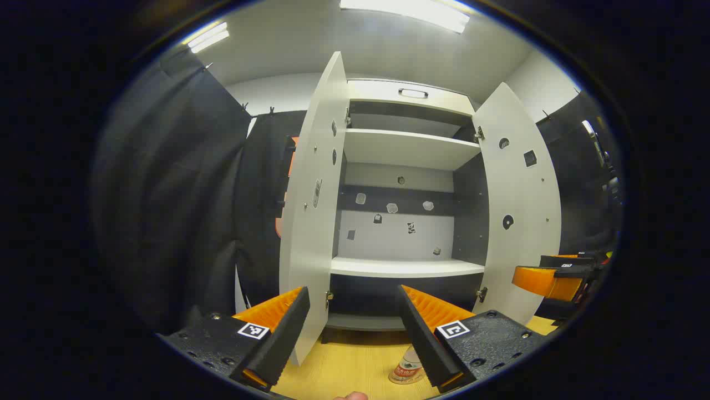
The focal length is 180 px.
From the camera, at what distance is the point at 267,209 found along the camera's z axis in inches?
37.22

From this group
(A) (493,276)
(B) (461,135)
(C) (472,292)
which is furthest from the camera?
(B) (461,135)

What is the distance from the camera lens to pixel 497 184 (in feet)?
1.290

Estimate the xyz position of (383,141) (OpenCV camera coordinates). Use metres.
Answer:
(0.100, -0.231, 0.550)

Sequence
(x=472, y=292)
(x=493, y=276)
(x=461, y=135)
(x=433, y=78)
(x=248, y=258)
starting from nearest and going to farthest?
(x=493, y=276) < (x=472, y=292) < (x=461, y=135) < (x=248, y=258) < (x=433, y=78)

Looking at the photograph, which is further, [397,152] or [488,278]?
[397,152]

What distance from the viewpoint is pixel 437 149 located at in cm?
54.8

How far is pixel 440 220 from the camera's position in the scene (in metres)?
0.703

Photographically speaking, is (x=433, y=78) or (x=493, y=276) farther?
(x=433, y=78)

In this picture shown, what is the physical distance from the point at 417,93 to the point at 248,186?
3.316 ft

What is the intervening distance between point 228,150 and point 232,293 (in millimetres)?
898

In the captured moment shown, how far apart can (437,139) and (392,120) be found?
241 mm

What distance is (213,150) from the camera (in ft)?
2.178

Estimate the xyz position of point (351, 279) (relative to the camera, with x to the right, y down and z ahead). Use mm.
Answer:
(-6, 350, 661)

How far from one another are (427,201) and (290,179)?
2.116ft

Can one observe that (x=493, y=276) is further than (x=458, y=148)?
No

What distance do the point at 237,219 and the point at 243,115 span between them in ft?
2.695

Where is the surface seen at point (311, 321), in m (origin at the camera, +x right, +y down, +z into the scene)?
(-0.082, 0.261, 0.267)

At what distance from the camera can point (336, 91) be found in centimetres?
34.2

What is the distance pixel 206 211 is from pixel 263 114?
956 millimetres

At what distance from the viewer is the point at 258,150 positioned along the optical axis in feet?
3.257

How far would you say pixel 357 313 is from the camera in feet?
1.684

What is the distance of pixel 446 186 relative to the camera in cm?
72.4
